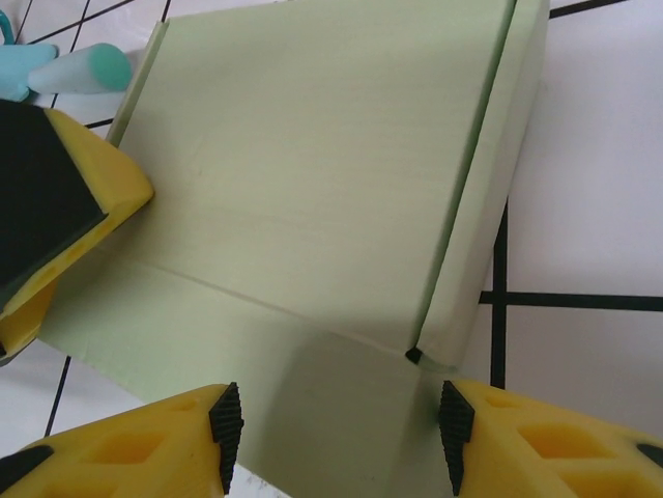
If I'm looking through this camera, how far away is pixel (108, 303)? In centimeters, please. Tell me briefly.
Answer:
Relative to the camera, pixel (108, 303) sits at a depth of 14 centimeters.
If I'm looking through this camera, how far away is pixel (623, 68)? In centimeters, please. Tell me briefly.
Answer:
Relative to the camera, pixel (623, 68) sits at a depth of 12 centimeters.
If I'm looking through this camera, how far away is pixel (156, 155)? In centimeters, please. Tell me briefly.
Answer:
Relative to the camera, pixel (156, 155) sits at a depth of 15 centimeters.
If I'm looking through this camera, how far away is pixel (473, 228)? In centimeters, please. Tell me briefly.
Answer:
Relative to the camera, pixel (473, 228) sits at a depth of 10 centimeters.
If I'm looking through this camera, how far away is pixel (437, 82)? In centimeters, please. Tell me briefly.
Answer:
Relative to the camera, pixel (437, 82) sits at a depth of 11 centimeters.
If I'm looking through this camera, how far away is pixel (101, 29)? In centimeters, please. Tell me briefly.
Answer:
Relative to the camera, pixel (101, 29) sits at a depth of 29 centimeters.
